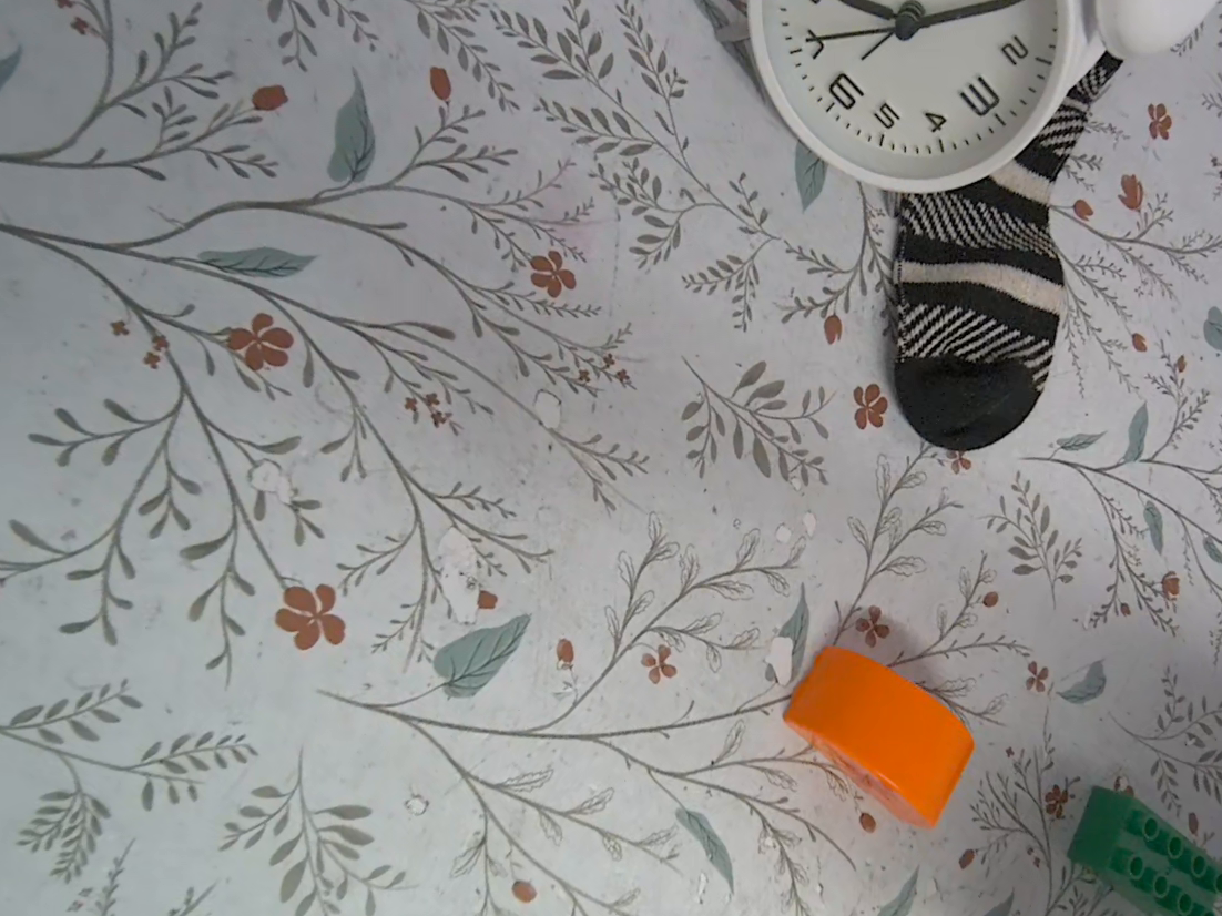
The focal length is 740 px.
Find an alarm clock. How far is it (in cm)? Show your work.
Location: (934, 10)
Opposite edges: (751, 42), (1178, 42)
Size in pixels = 1178 - 751 = 427 px
Actual size ≈ 12.3 cm
Distance from the camera = focal length * actual size / size in pixels = 740 * 12.3 / 427 = 21.3 cm
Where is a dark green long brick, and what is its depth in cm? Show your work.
Location: (1133, 851)
Opposite edges: (1083, 814), (1213, 908)
Size in pixels = sqrt((1213 - 1083)^2 + (908 - 814)^2) = 160 px
Actual size ≈ 6.6 cm
Distance from the camera = focal length * actual size / size in pixels = 740 * 6.6 / 160 = 30.5 cm
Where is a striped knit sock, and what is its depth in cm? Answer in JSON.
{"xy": [978, 264], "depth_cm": 29.0}
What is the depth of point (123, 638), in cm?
20.3
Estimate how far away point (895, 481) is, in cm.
28.9
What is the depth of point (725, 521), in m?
0.27
